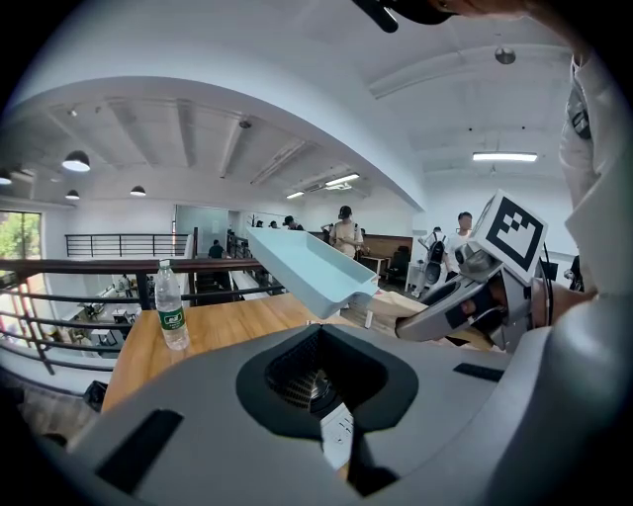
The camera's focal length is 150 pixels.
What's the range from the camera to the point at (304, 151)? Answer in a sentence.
It's about 348 centimeters away.
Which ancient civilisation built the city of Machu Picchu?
Machu Picchu was built by the Inca.
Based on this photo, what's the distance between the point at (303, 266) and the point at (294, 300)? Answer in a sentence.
I'd say 73 centimeters.
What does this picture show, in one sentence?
It is a wide fisheye view from a gripper-mounted camera, showing a wooden table by a railing in a large white room with people in the background.
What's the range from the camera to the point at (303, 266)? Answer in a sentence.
It's about 27 centimeters away.
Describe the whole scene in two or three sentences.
A fisheye camera looks over a grey gripper towards a wooden table with a plastic bottle and a light blue tray-like object. On the right is another grey device with a black-and-white square marker, near someone in pale clothing. Behind them is a bright, white-walled room with railings, ceiling lights and several people.
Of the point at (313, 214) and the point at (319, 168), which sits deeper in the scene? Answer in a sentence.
The point at (313, 214) is the more distant one.
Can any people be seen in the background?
Yes, several people.
